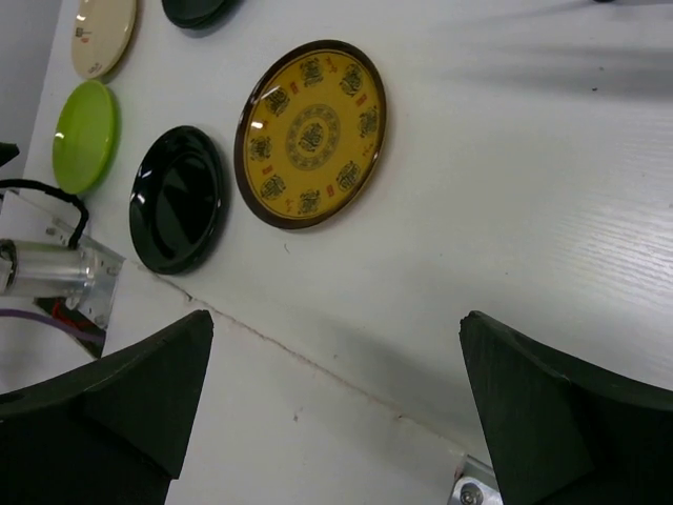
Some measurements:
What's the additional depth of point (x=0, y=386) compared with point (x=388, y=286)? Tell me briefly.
Point (x=0, y=386) is more remote from the camera than point (x=388, y=286) by 0.338 metres.
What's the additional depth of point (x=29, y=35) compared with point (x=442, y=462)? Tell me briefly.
Point (x=29, y=35) is more remote from the camera than point (x=442, y=462) by 0.428 metres.
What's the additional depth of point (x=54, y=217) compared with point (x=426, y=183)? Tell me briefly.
Point (x=54, y=217) is more remote from the camera than point (x=426, y=183) by 0.304 metres.
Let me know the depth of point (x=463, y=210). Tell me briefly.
In this image, the depth of point (x=463, y=210) is roughly 0.262 metres.
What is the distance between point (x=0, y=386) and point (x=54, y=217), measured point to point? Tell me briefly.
The Euclidean distance from point (x=0, y=386) to point (x=54, y=217) measures 0.281 metres.
